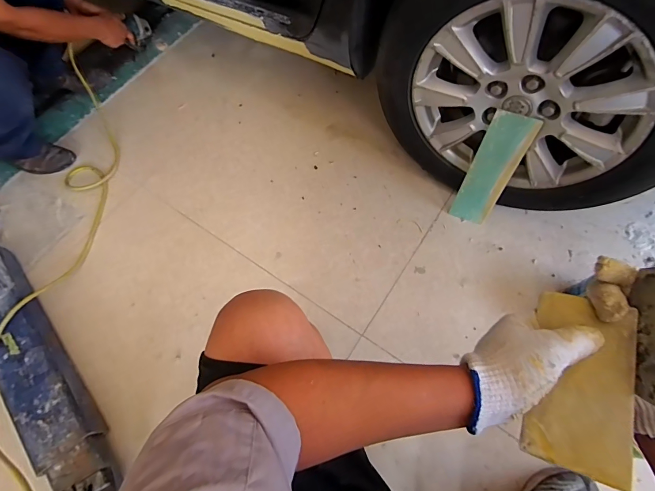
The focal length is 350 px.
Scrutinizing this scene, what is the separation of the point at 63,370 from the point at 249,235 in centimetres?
52.0

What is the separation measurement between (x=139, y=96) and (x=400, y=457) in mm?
1350

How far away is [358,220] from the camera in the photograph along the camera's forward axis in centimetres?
101.4

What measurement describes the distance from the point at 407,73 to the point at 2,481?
1251 millimetres

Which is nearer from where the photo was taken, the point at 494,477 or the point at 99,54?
the point at 494,477

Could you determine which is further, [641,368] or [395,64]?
[395,64]

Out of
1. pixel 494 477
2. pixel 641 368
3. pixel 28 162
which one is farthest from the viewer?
pixel 28 162

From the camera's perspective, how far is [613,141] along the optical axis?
0.699 m

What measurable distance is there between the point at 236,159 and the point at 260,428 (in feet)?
3.200

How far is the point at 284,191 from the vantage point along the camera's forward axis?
1.064m

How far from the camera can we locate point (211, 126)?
1.172 m

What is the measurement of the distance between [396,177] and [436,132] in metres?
0.207

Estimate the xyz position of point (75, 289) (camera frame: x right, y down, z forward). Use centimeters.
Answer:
(-66.2, 11.5, 95.4)

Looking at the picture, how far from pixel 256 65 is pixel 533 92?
3.070 feet

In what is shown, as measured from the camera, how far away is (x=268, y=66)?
125.2cm

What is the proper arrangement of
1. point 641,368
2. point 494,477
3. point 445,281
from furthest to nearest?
point 445,281 → point 494,477 → point 641,368

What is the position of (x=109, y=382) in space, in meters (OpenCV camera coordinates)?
(-0.513, 0.322, 0.855)

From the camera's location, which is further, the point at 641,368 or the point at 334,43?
the point at 334,43

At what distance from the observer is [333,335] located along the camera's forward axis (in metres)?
0.907

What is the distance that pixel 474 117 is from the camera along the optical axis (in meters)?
0.823

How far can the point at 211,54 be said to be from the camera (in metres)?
1.309

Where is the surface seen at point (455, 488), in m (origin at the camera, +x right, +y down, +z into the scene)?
(0.276, 0.523, 0.759)

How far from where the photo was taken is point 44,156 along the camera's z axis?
43.80 inches
